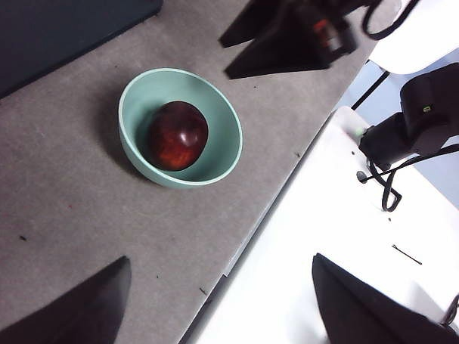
- measured fingertip distance to the red apple (millimetres): 204
- TCP delta to the bowl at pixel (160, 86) (millimetres): left by 63; up by 40; forward by 247
